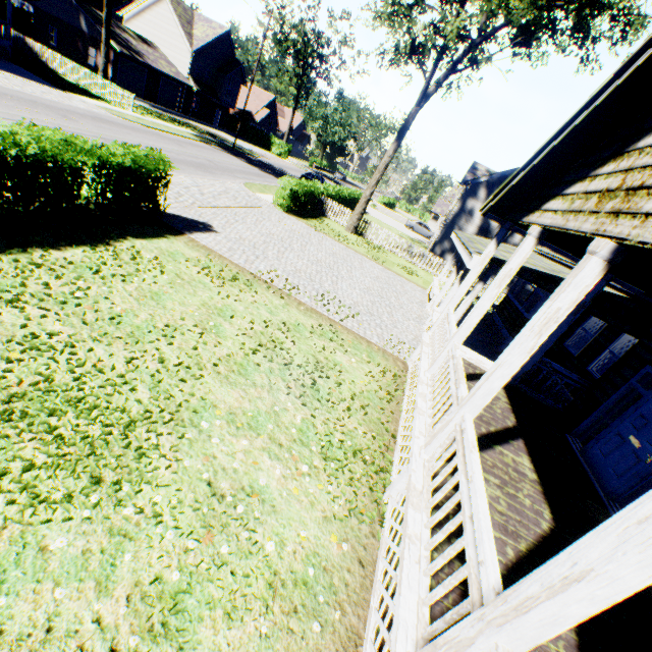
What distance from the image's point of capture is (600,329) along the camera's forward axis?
415 inches

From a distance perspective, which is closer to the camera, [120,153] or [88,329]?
[88,329]

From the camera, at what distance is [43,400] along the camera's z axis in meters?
4.11

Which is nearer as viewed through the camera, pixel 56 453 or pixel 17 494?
pixel 17 494

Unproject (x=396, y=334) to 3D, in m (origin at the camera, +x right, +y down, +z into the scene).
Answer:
(2.43, 0.30, 11.18)

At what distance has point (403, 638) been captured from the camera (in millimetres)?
2703

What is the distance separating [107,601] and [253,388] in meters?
3.39

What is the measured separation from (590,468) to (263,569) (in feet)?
22.7

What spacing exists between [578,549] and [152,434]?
4.57 m

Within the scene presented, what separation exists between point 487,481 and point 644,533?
3.89 metres

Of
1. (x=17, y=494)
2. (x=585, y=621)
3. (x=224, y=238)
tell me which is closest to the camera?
(x=17, y=494)

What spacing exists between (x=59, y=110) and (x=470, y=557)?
24.1 m

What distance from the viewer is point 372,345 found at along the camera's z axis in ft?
31.6

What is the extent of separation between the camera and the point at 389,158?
21188mm

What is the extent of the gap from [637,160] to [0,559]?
24.0 ft

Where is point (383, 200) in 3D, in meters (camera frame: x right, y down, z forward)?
(8.80, -19.22, 49.81)

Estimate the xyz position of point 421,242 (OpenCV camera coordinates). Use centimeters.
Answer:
(1112, -969, 3806)

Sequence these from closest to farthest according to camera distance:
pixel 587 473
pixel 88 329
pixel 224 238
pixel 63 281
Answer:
pixel 88 329, pixel 63 281, pixel 587 473, pixel 224 238

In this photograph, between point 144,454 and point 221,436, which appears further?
point 221,436

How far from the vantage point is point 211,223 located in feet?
40.8

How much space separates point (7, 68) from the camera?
19672mm

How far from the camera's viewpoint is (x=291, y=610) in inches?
136

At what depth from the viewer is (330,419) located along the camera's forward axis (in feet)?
20.3
